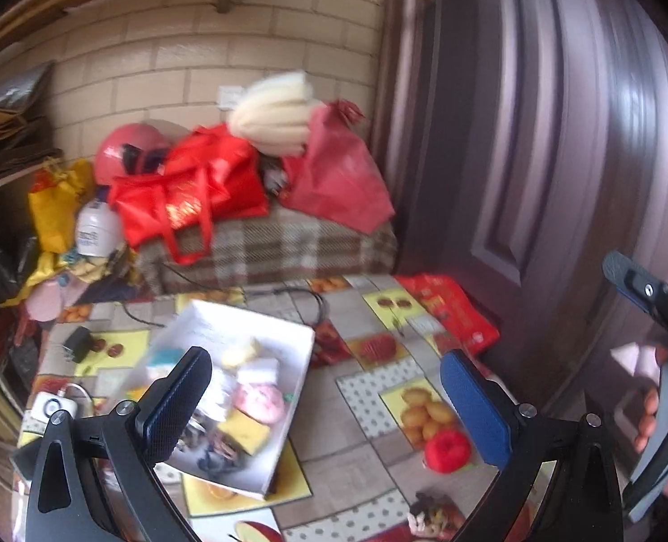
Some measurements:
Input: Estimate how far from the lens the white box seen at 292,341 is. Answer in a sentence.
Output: The white box seen at 292,341 appears at a camera distance of 48.6cm.
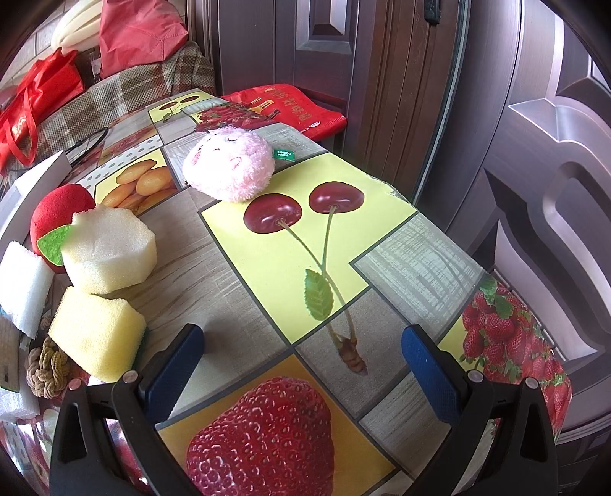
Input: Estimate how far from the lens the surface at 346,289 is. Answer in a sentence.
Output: The surface at 346,289 appears at a camera distance of 12.6cm.
